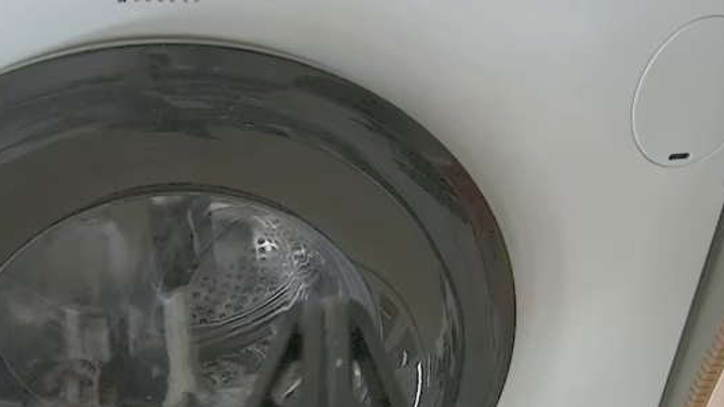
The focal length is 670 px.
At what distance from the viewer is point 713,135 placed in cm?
51.4

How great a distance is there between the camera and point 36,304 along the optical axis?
0.426 meters

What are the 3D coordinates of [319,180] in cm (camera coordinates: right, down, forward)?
(-2.7, -1.4, 40.8)

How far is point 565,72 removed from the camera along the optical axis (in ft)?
1.508

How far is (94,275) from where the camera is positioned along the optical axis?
1.434 feet

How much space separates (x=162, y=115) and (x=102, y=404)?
257 millimetres

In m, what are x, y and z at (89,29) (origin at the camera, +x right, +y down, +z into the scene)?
(-0.142, -0.090, 0.345)

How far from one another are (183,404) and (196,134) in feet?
0.835

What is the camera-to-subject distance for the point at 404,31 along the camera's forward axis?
420 millimetres

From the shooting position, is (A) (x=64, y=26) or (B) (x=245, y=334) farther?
(B) (x=245, y=334)

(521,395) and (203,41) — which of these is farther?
(521,395)

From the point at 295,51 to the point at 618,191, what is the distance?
268mm

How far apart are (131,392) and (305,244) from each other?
18.5 centimetres

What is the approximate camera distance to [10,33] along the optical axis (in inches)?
13.24

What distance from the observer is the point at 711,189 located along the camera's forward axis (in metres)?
0.535

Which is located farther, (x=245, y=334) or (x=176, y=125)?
(x=245, y=334)

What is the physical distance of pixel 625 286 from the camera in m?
0.556

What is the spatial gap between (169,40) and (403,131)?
5.75 inches

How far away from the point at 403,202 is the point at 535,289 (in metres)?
0.161

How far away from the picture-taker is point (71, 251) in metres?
0.417

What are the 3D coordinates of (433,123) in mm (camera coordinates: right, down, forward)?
(45, -52, 447)
